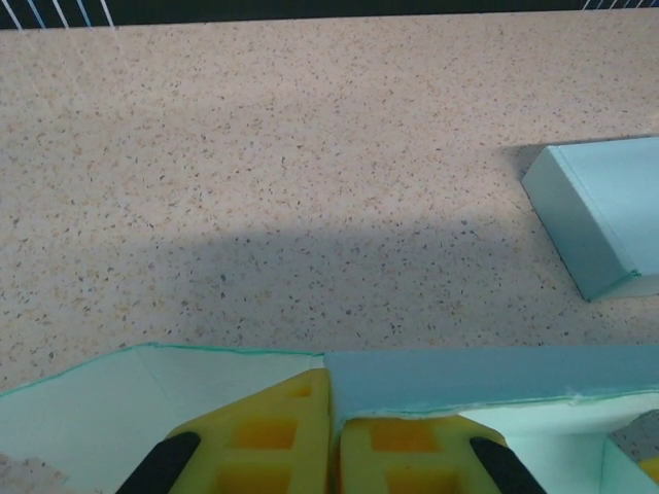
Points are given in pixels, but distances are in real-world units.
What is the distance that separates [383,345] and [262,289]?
0.080 metres

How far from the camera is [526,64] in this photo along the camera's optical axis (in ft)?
1.280

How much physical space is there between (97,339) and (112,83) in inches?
8.44

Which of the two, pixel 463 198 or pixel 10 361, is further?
pixel 463 198

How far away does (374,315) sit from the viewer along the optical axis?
0.244 m

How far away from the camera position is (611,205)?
252 mm

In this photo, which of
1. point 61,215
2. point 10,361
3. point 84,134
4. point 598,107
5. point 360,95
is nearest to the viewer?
point 10,361

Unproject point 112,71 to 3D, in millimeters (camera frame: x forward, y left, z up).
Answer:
(329, 179, 145)

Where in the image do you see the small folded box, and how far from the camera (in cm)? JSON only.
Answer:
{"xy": [597, 206], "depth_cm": 25.1}

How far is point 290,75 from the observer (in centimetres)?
34.7

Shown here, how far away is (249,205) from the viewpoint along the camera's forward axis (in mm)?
275

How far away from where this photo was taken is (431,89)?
0.357m

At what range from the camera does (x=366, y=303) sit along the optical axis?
248 millimetres

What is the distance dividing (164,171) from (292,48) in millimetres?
175

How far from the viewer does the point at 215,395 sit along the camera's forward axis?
0.705 ft

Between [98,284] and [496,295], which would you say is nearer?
[98,284]

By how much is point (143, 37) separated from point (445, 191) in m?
0.297

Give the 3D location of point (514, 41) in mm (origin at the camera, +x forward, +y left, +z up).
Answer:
(409, -190, 211)
